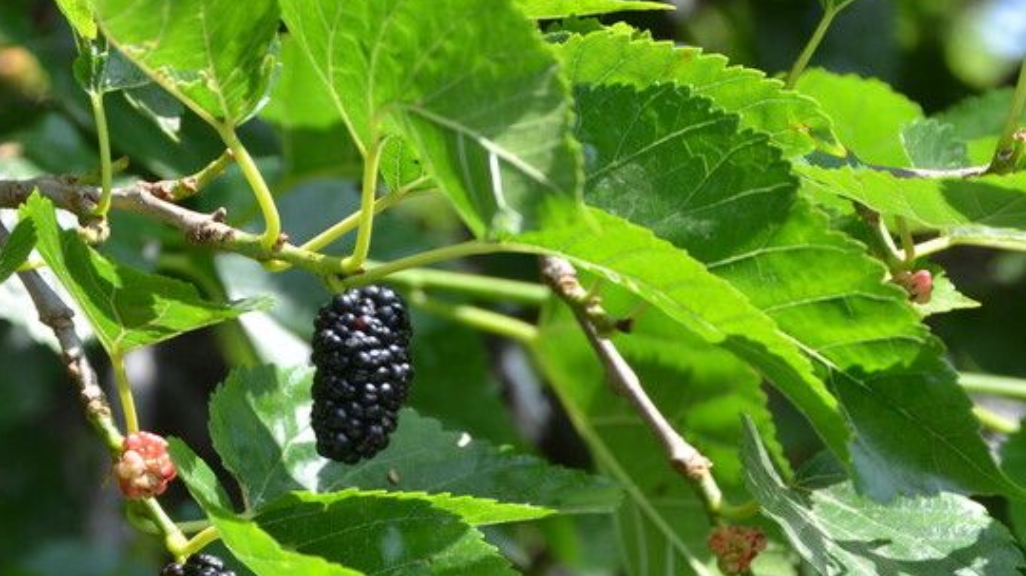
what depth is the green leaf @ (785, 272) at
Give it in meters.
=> 0.395 meters
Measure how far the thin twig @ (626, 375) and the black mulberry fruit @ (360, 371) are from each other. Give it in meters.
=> 0.059 meters
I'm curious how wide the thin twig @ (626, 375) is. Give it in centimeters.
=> 0.4 centimeters
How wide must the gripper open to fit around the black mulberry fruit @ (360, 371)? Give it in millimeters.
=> 14 millimeters
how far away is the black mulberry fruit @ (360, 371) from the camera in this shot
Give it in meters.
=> 0.385 meters
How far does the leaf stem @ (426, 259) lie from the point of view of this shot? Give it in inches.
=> 15.0 inches
